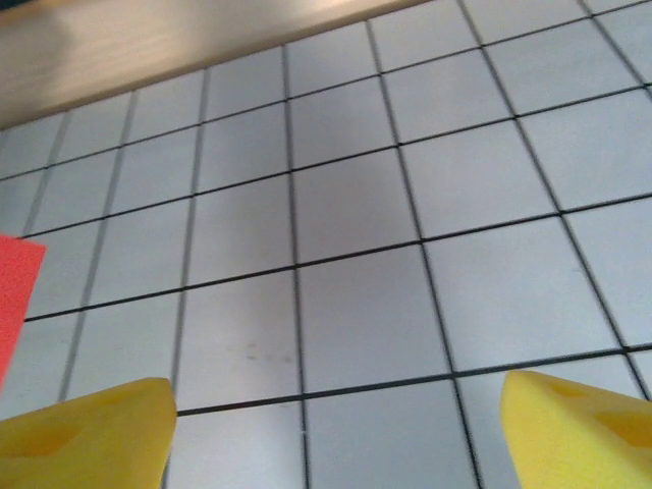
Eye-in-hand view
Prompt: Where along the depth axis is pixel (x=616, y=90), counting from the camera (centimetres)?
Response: 33 cm

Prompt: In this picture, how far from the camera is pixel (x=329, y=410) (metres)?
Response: 0.26 m

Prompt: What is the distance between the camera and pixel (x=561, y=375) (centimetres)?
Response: 24 cm

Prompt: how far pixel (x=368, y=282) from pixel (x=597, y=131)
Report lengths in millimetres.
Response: 217 mm

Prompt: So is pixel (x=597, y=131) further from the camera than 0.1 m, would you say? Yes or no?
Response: Yes

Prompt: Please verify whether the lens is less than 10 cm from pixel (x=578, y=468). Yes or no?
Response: Yes

